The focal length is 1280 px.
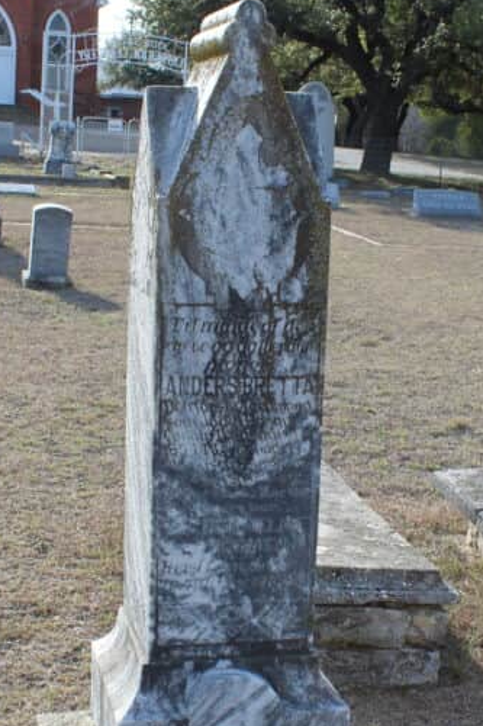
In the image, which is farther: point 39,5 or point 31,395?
point 39,5

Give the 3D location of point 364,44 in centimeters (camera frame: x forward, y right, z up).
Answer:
(3443, 330, 852)

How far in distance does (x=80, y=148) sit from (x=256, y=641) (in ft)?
110

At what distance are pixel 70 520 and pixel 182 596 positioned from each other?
137 inches

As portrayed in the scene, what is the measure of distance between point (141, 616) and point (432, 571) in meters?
2.19

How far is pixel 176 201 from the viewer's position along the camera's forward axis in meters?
2.65

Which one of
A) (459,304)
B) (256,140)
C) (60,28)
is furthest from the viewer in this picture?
(60,28)

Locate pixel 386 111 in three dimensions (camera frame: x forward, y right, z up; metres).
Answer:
(32.99, 3.73, 6.46)

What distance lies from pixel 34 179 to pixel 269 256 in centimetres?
2346

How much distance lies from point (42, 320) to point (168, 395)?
8742 mm

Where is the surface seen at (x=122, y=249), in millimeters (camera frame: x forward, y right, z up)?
(16537, -1526, 1461)

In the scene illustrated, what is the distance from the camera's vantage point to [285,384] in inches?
109

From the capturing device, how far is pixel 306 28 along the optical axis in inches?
1279

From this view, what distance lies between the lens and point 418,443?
26.1 ft

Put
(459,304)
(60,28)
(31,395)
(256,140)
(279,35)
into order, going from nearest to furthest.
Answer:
(256,140)
(31,395)
(459,304)
(279,35)
(60,28)

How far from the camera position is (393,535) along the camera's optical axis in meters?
5.24

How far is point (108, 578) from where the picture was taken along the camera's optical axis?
18.0 feet

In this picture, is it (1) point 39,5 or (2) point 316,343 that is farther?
(1) point 39,5

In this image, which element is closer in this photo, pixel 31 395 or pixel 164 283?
pixel 164 283

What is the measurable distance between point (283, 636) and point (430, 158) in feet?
157

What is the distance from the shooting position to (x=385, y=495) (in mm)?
6903

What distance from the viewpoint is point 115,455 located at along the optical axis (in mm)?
7361

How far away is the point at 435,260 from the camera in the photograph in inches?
697
